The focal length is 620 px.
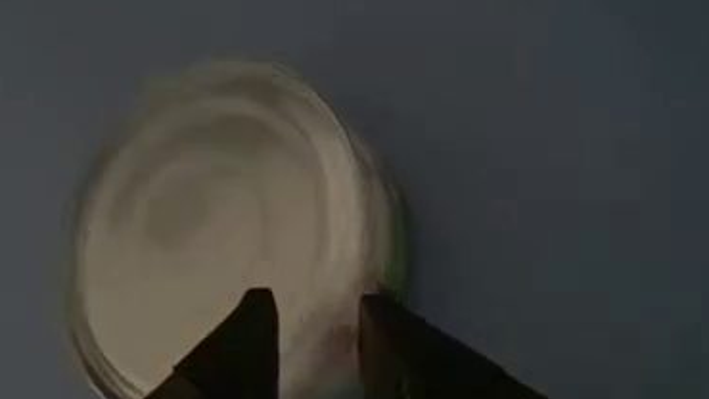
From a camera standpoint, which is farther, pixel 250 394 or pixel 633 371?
pixel 633 371

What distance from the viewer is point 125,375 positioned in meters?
0.14

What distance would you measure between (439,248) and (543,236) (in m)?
0.02

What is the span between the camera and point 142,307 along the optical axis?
0.14 metres

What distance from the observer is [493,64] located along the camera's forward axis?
153mm

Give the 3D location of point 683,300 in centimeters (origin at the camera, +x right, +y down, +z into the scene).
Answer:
(6.2, 1.9, 12.7)

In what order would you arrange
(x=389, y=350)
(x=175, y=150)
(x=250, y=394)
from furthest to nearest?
(x=175, y=150) > (x=389, y=350) > (x=250, y=394)

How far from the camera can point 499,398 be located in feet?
0.23

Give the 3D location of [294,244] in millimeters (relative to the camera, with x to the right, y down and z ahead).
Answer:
(-13, 10, 133)

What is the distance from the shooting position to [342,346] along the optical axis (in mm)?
125

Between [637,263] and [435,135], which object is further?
[435,135]

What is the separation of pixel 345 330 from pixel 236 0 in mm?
115

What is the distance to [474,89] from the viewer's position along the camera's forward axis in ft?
0.50

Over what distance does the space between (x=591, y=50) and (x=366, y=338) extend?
87 mm

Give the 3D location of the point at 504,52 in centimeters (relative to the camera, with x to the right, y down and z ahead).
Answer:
(3.5, -3.4, 15.2)

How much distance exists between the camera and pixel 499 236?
5.64 inches

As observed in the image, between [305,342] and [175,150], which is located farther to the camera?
[175,150]

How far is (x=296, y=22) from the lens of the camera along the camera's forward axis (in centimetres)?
17.9

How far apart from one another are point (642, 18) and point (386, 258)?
2.96 inches

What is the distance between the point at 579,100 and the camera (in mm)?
143

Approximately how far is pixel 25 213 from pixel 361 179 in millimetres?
144

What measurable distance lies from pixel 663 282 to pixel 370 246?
57 millimetres

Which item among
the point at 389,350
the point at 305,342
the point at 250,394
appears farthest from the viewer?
the point at 305,342
